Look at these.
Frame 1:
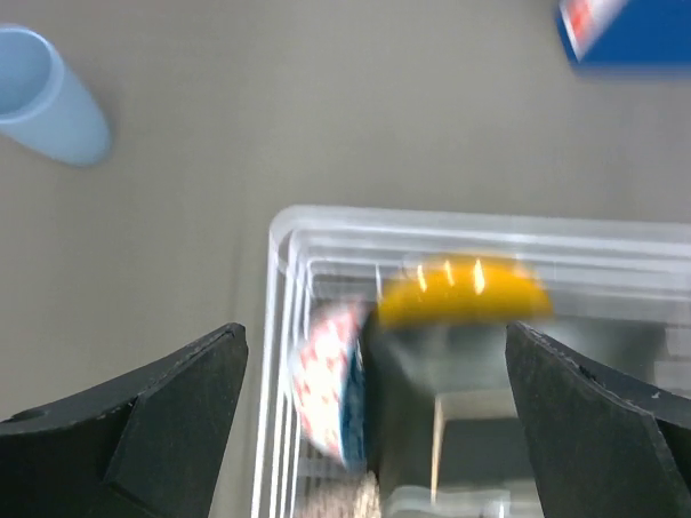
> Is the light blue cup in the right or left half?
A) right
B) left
B) left
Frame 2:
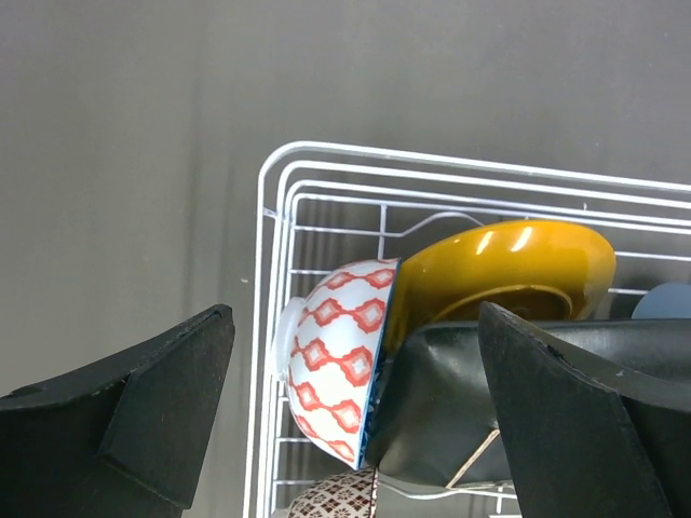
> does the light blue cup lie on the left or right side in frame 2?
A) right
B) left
A) right
